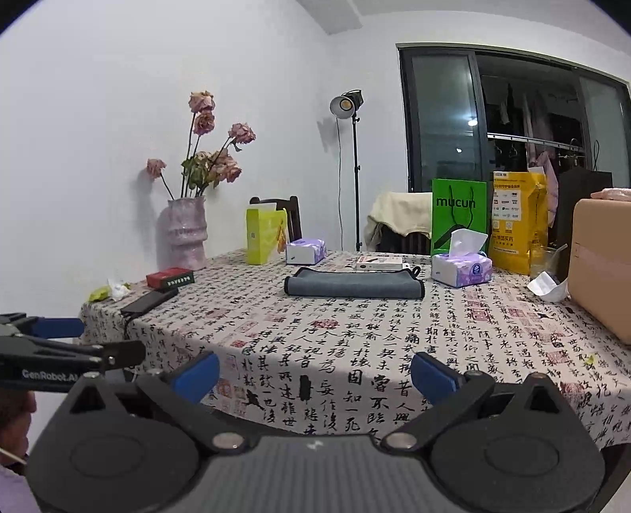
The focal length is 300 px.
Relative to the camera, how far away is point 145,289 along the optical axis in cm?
72.1

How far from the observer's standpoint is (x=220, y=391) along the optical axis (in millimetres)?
429

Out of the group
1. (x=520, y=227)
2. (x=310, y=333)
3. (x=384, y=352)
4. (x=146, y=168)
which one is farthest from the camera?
(x=146, y=168)

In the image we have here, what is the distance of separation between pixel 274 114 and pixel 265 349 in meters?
1.483

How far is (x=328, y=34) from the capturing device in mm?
2142

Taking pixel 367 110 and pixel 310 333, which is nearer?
pixel 310 333

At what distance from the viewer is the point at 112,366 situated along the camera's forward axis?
15.1 cm

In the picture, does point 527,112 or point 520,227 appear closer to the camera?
point 520,227

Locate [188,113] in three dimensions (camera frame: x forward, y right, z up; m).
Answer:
(0.961, -0.481, 0.555)

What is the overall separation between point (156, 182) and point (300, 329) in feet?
2.472

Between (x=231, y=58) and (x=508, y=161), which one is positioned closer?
(x=231, y=58)

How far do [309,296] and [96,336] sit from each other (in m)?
0.584

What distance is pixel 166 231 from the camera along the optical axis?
0.931 m

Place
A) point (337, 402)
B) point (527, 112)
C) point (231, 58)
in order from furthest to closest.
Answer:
point (527, 112), point (231, 58), point (337, 402)

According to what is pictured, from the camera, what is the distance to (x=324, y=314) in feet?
1.717

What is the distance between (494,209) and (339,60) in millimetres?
2162

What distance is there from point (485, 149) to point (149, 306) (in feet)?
8.061

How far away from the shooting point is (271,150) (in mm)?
1531

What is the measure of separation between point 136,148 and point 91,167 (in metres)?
0.174

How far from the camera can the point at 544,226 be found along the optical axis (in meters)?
0.713

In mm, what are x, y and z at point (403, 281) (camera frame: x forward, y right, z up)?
(603, 186, -50)

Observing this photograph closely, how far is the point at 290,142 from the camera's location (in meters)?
1.712

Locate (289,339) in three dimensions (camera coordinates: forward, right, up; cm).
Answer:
(42.7, -3.9, -12.4)
